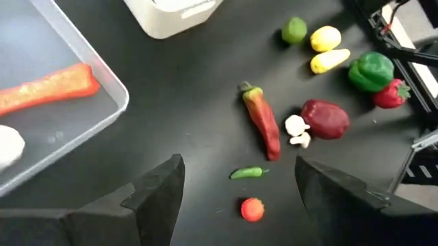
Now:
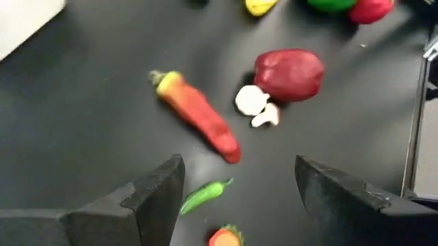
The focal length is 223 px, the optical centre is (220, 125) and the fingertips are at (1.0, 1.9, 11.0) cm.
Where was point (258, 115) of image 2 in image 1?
[296, 137]
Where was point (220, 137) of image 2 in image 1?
[273, 140]
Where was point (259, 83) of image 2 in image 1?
[305, 116]
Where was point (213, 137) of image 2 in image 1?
[269, 137]
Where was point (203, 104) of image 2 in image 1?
[271, 115]
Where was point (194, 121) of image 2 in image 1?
[262, 123]
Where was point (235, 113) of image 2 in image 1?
[282, 129]
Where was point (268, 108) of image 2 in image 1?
[304, 135]
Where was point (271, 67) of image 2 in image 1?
[316, 110]
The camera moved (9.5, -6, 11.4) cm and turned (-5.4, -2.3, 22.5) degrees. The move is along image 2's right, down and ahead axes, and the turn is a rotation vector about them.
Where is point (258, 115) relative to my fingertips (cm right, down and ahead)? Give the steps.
Match in image 1: (296, 137)
Lens distortion: small
Corrected for the turn = (296, 137) rotated by (5.4, 2.3, -22.5) degrees = (301, 84)
Disparity in x = 301 − 258 = 43 px
Pixels from centre = 301 − 220 = 81 px
Depth = (focal length × move right − pixels from centre × move ahead) / disparity = (223 × 9.5 − 81 × 11.4) / 43 = (2118.5 − 923.4) / 43 = 1195.1 / 43 = 27.8 cm
Right of the camera = (x − centre x) × depth / focal length = (258 − 220) × 27.8 / 223 = 4.7 cm
Down from the camera = (y − centre y) × depth / focal length = (115 − 125) × 27.8 / 223 = -1.2 cm
Offset = (right, down, depth) − fingertips = (4.7, -1.2, 27.8) − (1.0, 1.9, 11.0) = (3.7, -3.1, 16.8) cm
Between the fingers? no
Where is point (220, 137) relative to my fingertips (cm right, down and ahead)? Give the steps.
Match in image 1: (273, 140)
Lens distortion: small
Corrected for the turn = (273, 140) rotated by (5.4, 2.3, -22.5) degrees = (280, 96)
Disparity in x = 280 − 220 = 60 px
Pixels from centre = 280 − 220 = 60 px
Depth = (focal length × move right − pixels from centre × move ahead) / disparity = (223 × 9.5 − 60 × 11.4) / 60 = (2118.5 − 684) / 60 = 1434.5 / 60 = 23.9 cm
Right of the camera = (x − centre x) × depth / focal length = (220 − 220) × 23.9 / 223 = 0.0 cm
Down from the camera = (y − centre y) × depth / focal length = (137 − 125) × 23.9 / 223 = 1.3 cm
Offset = (right, down, depth) − fingertips = (0.0, 1.3, 23.9) − (1.0, 1.9, 11.0) = (-1.0, -0.6, 12.9) cm
Between the fingers? no
